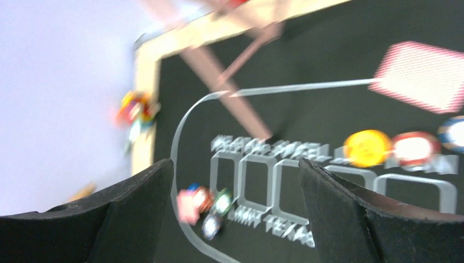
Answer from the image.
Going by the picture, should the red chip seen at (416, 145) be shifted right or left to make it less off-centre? left
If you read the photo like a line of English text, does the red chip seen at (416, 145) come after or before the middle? after
